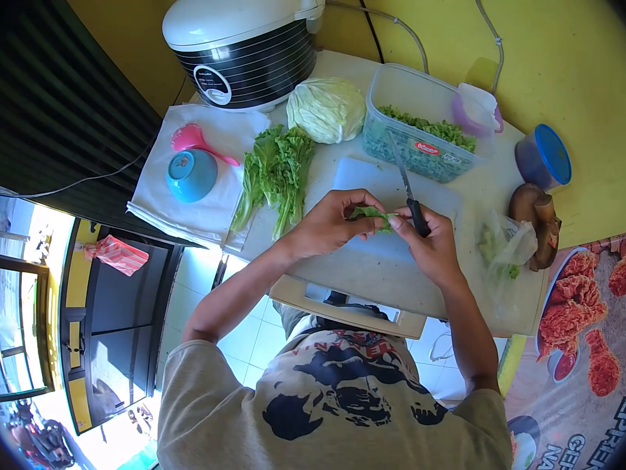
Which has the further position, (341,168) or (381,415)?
(341,168)

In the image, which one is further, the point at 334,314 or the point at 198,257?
the point at 198,257

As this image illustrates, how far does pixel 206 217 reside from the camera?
0.389 meters

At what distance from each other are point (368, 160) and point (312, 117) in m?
0.125

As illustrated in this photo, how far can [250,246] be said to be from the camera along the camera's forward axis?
38.5cm

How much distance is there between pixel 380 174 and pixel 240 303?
304 millimetres

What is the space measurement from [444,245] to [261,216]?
0.281 metres

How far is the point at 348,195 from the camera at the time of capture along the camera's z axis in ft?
1.009

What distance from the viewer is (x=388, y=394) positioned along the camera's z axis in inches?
8.33

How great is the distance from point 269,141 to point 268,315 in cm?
115.7

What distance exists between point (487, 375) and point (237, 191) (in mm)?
523

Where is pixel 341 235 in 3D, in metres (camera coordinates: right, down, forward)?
(0.035, 0.001, 0.293)

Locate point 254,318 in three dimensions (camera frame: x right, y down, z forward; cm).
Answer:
(-34.3, 48.9, 132.6)

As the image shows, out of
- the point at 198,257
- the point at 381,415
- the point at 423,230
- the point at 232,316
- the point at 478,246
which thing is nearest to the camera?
the point at 381,415

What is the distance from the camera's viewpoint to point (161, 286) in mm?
1238

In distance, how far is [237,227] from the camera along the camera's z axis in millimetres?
381

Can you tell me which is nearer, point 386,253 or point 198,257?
point 386,253

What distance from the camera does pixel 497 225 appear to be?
0.333 metres

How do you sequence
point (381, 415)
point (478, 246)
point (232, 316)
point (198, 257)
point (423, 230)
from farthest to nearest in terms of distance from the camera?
point (198, 257) → point (478, 246) → point (232, 316) → point (423, 230) → point (381, 415)

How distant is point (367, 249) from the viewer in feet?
1.247

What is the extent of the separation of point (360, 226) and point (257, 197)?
179 millimetres

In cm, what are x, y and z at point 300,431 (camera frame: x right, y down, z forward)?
(-1.1, 16.9, 15.5)

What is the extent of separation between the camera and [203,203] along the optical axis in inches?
15.47
